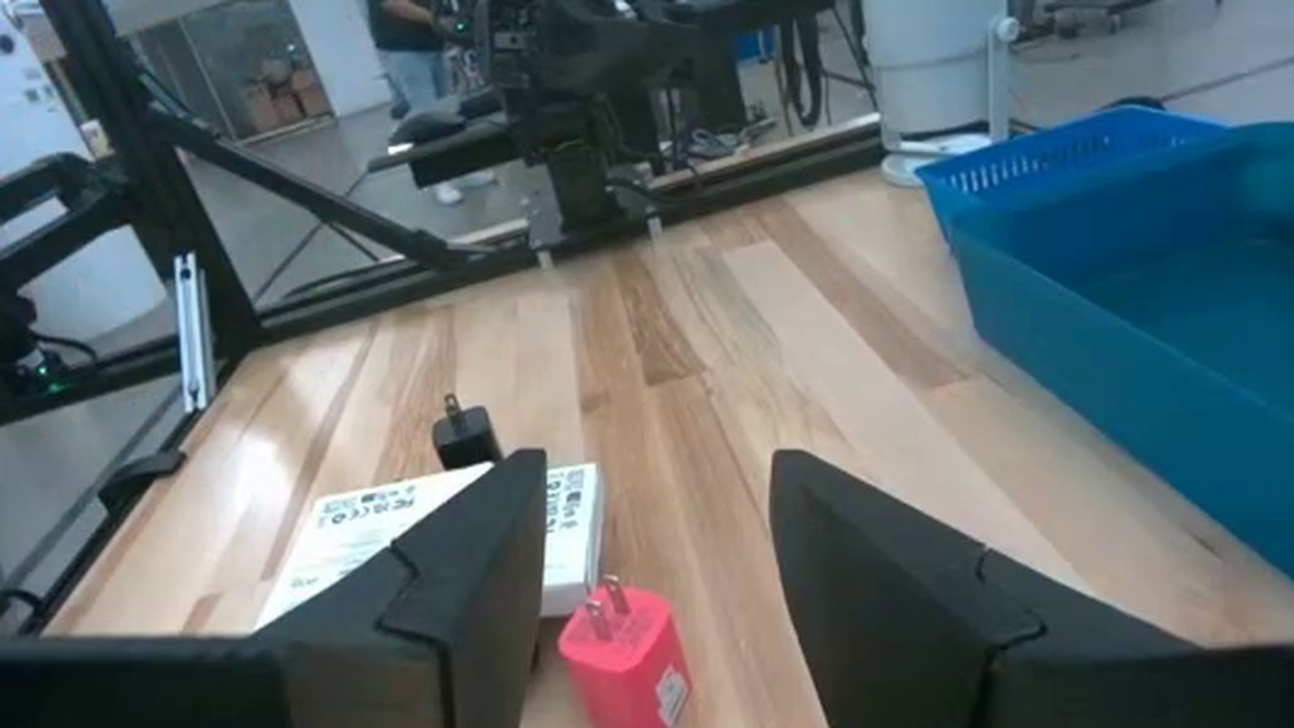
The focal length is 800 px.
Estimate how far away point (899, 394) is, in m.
0.414
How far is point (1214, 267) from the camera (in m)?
0.430
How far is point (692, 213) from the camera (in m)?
0.758
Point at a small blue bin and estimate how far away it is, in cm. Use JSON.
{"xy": [1165, 287], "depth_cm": 42.9}
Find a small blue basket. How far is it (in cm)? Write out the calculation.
Location: (1026, 164)
Edge pixels: (931, 202), (1177, 115)
Span in the image = sqrt((1177 - 931)^2 + (202 - 115)^2) = 261 px
Actual span ≈ 15.9 cm
Depth = focal length * actual span / span in the image = 800 * 15.9 / 261 = 48.7 cm
